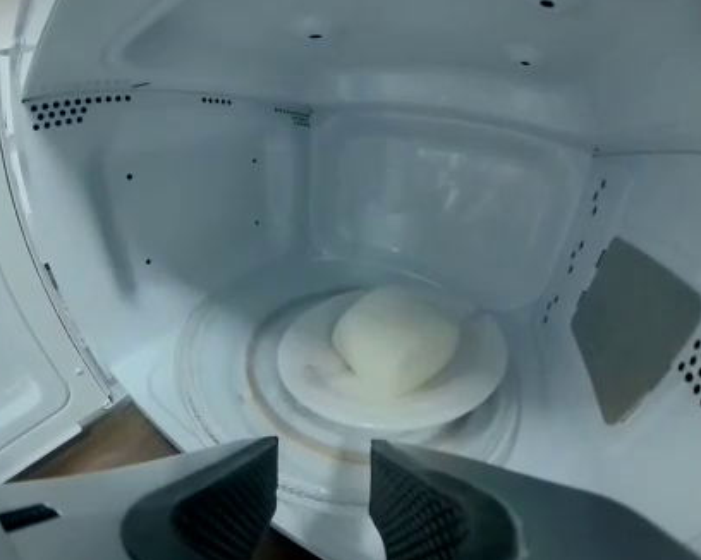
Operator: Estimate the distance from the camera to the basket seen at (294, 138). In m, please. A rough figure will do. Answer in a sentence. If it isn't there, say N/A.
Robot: N/A
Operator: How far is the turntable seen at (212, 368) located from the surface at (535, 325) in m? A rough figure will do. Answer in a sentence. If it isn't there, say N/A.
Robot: The Euclidean distance from the turntable seen at (212, 368) to the surface at (535, 325) measures 0.28 m.
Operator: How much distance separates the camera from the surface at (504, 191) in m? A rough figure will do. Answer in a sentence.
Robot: Looking through the camera, the surface at (504, 191) is about 0.23 m away.
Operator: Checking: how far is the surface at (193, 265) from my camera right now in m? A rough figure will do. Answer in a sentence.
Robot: Seen from the camera, the surface at (193, 265) lies at a depth of 0.21 m.
